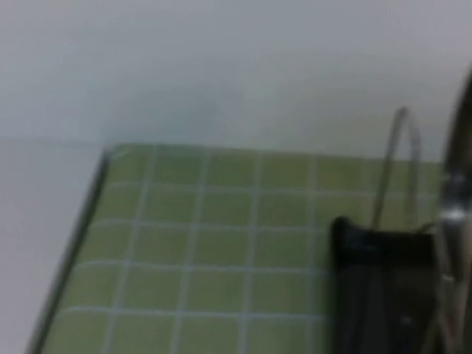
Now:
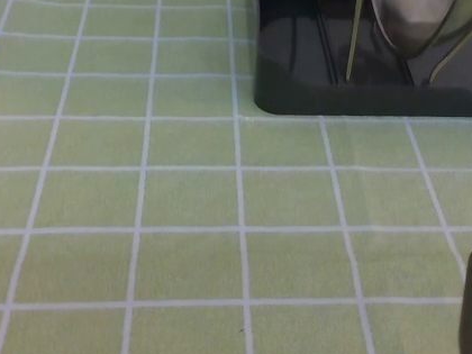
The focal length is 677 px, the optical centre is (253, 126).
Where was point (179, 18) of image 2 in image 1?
[268, 282]
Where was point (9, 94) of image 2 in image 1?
out of view
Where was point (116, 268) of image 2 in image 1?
out of view
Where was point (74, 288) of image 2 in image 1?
out of view
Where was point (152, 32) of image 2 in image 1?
[245, 300]
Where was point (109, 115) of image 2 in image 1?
out of view
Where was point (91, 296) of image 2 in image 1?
out of view
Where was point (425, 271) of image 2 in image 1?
out of view
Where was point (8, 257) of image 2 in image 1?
out of view
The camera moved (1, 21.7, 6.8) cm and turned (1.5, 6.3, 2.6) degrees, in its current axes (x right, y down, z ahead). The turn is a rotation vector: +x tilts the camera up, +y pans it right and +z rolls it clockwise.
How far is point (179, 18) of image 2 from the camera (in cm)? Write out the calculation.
In image 1: (268, 282)
Lens distortion: small
Without the rotation = (268, 282) rotated by (-1.5, -6.3, -2.6) degrees = (201, 302)
Shift in y = 302 − 18 = 284 px
Pixels from centre = 302 − 126 = 176 px
Depth = (focal length × move down − pixels from centre × move ahead) ÷ shift = (677 × 21.7 − 176 × 6.8) ÷ 284 = (14690.9 − 1196.8) ÷ 284 = 13494.1 ÷ 284 = 47.5 cm
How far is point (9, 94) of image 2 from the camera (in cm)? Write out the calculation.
In image 1: out of view, so can't triangulate
Estimated depth ≈ 40.0 cm
